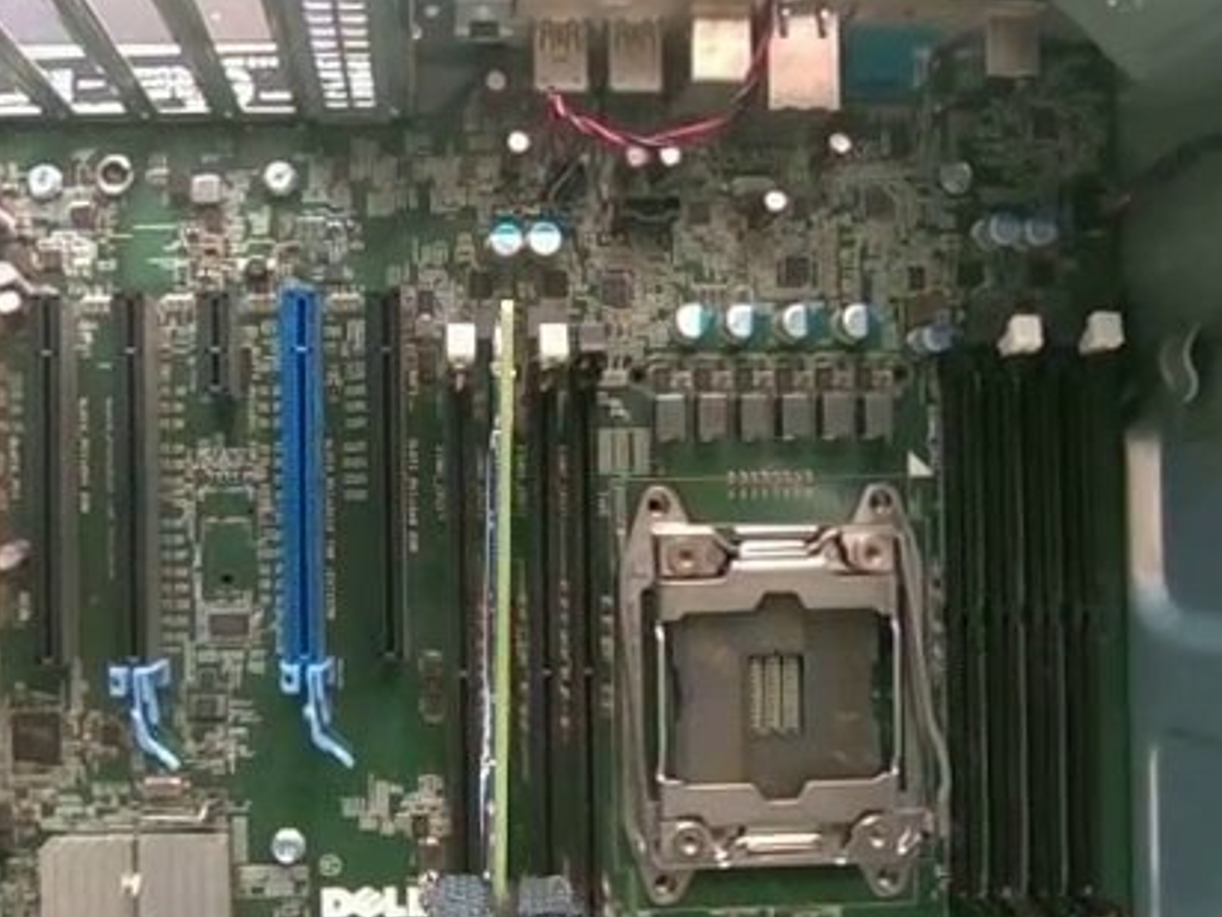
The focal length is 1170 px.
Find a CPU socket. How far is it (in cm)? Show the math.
Position in the image: (781, 740)
Edges: (774, 526), (783, 864)
Apparent size = sqrt((783 - 774)^2 + (864 - 526)^2) = 338 px
Real size ≈ 8.3 cm
Depth = focal length * real size / apparent size = 1170 * 8.3 / 338 = 28.7 cm
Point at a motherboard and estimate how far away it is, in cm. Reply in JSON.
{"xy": [372, 511], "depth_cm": 28.8}
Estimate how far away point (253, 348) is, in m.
0.29
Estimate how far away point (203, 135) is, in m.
0.29
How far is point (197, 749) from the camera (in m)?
0.29
